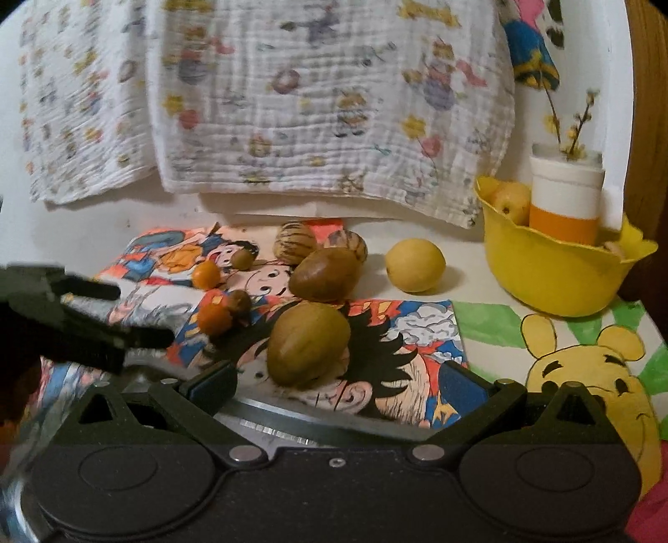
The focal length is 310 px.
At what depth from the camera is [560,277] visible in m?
0.224

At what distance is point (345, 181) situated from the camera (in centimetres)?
37.3

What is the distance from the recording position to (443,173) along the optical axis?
341 millimetres

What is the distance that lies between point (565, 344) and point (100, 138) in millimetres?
727

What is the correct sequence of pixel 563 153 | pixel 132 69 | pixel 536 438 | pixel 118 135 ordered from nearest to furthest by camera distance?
pixel 536 438
pixel 563 153
pixel 132 69
pixel 118 135

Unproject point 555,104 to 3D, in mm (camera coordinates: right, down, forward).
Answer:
(282, -239, 279)

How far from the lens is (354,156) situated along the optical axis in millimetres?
354

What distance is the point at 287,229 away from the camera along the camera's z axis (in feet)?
1.157

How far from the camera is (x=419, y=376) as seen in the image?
8.96 inches

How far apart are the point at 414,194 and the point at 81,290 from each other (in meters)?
0.374

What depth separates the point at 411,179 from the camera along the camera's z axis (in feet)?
1.156

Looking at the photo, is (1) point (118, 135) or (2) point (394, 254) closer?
(2) point (394, 254)

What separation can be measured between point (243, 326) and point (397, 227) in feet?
0.812

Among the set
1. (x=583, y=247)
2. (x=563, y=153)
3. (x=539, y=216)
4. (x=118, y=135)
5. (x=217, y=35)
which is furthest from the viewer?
(x=118, y=135)

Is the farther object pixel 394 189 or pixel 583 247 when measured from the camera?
pixel 394 189

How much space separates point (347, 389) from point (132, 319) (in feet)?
0.828

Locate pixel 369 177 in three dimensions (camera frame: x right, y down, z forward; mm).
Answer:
(39, -135, 364)

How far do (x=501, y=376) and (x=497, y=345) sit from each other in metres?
0.037

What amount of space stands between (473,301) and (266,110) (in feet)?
1.072

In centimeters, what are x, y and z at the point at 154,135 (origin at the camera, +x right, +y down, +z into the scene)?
(-24.4, -20.3, 32.6)

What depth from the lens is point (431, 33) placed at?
9.76 inches

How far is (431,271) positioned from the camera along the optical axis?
0.974 feet

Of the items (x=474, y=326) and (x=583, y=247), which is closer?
(x=583, y=247)
